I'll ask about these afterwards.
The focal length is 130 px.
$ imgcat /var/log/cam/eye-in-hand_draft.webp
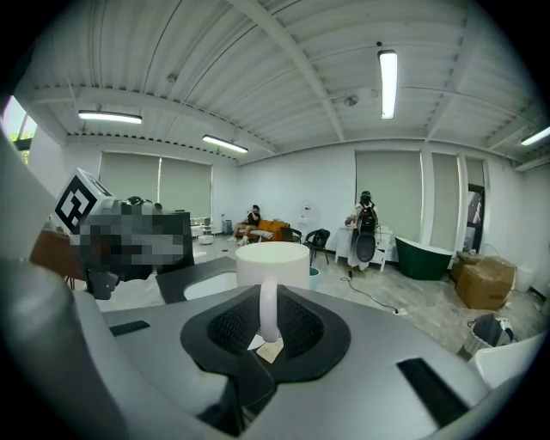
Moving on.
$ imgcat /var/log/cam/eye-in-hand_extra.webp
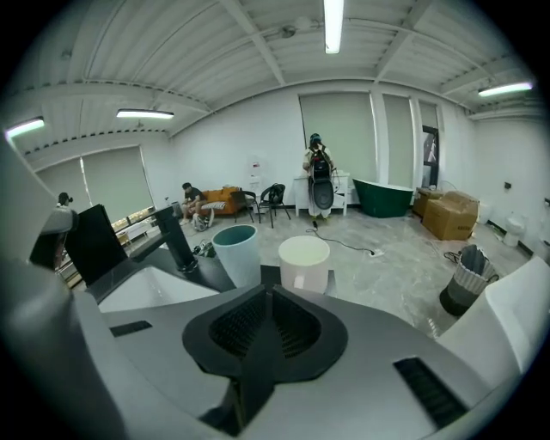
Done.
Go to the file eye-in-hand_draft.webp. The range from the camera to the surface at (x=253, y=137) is 2.74 m.
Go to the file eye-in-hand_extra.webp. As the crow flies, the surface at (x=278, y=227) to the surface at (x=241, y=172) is 1.74 m.
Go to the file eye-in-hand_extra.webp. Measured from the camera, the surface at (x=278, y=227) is 2.22 m away.
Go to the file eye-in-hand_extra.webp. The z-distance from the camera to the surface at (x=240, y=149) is 2.77 m.
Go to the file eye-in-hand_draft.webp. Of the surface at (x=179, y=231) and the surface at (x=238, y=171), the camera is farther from the surface at (x=238, y=171).
